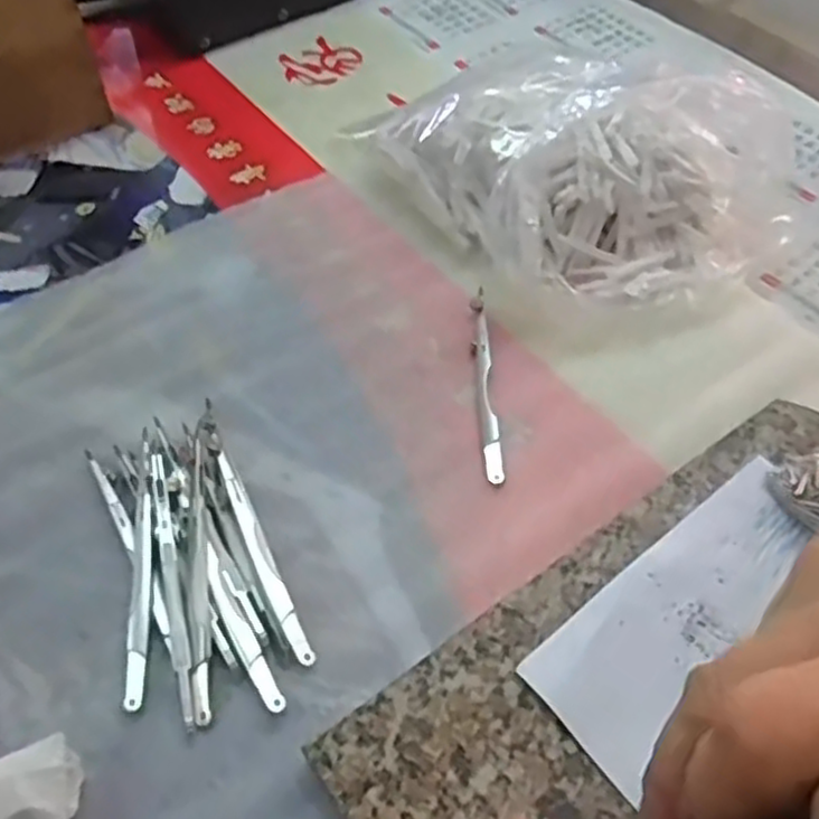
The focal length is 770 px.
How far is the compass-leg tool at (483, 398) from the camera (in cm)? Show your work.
Opposite edges: (473, 296), (495, 486)
True span across the line of sight ~ 8.6 cm
Span in the image = sqrt((495 - 473)**2 + (486 - 296)**2) = 191 px
Depth = focal length * true span / span in the image = 770 * 8.6 / 191 = 34.7 cm
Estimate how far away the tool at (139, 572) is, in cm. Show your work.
Opposite edges: (148, 435), (131, 713)
True span across the line of sight ~ 10.5 cm
Span in the image = sqrt((148 - 131)**2 + (713 - 435)**2) = 279 px
Depth = focal length * true span / span in the image = 770 * 10.5 / 279 = 29.0 cm
